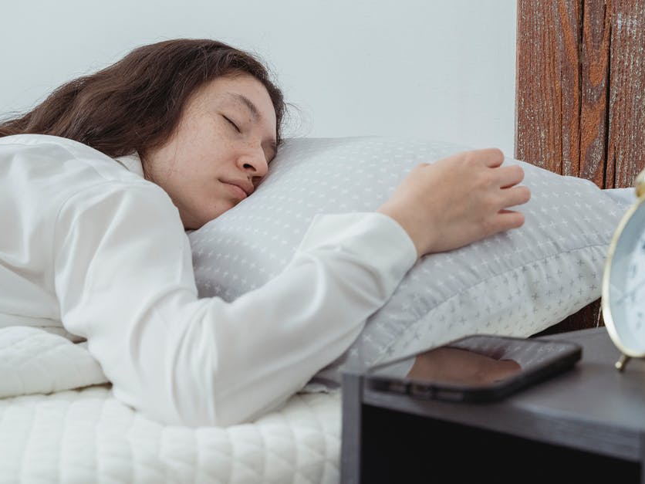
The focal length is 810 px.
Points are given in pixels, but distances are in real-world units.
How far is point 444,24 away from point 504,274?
652 mm

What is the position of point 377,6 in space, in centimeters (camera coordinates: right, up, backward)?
(11, 46, -156)

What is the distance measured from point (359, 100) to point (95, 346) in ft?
2.92

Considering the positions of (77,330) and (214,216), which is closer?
(77,330)

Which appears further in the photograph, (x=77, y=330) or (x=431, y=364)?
(x=77, y=330)

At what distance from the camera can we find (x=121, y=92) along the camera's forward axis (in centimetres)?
135

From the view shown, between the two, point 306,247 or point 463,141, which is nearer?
point 306,247

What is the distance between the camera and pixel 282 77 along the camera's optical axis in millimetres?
1746

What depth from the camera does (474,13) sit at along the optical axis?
4.65 ft

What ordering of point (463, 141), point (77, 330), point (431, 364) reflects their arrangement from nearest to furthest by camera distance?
point (431, 364), point (77, 330), point (463, 141)

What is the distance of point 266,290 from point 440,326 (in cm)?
21

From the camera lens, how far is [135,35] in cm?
206

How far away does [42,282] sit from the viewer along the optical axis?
104cm

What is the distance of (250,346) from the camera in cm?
79

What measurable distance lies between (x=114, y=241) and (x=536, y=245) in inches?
20.2

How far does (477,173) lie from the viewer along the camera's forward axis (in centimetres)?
99

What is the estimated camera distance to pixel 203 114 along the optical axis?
1.29 meters

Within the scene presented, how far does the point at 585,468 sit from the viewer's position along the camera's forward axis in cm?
75

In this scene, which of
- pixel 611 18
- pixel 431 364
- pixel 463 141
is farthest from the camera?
pixel 463 141

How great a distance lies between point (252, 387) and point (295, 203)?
325 mm

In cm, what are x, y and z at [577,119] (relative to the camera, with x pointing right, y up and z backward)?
(39, 19, -124)

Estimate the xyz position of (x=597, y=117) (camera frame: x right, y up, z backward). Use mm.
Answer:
(417, 188, -1214)

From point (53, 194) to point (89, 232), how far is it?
0.11m
